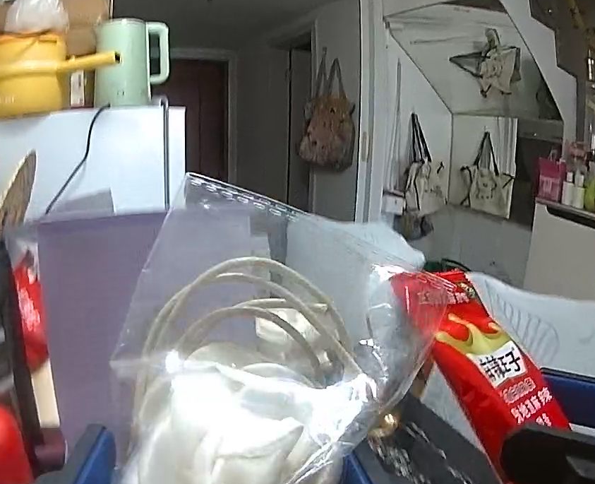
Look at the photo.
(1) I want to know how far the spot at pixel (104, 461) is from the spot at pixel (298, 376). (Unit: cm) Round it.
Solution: 5 cm.
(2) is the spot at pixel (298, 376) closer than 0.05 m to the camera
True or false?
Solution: False.
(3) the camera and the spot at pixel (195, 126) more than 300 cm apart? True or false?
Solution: True.
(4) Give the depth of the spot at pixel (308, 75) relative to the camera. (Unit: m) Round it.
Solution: 3.13 m.
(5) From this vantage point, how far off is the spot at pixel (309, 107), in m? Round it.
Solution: 2.54 m.
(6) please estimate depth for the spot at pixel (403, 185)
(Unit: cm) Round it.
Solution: 225 cm.
